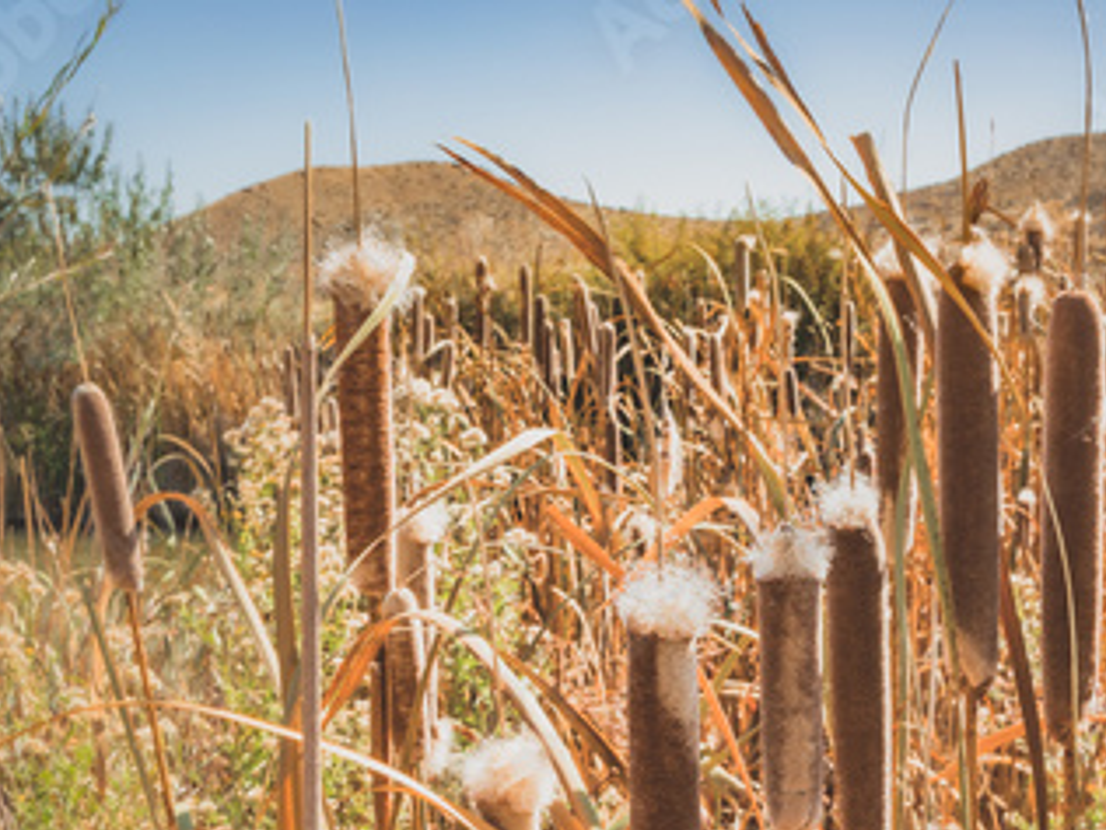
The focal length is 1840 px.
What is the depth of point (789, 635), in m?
0.666
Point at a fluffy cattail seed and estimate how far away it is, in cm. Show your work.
Location: (971, 457)
Edges: (971, 246), (974, 688)
Size in the image = sqrt((974 - 971)**2 + (688 - 246)**2) = 442 px
Actual size ~ 17.7 cm
Distance from the camera = focal length * actual size / size in the image = 1840 * 17.7 / 442 = 73.7 cm
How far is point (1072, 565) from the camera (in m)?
0.795
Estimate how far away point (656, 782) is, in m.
0.637
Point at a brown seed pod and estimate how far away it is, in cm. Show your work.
Location: (1072, 509)
Edges: (1065, 737), (1076, 292)
Size in the image = sqrt((1076 - 1065)**2 + (737 - 292)**2) = 445 px
Actual size ~ 19.2 cm
Distance from the camera = focal length * actual size / size in the image = 1840 * 19.2 / 445 = 79.4 cm
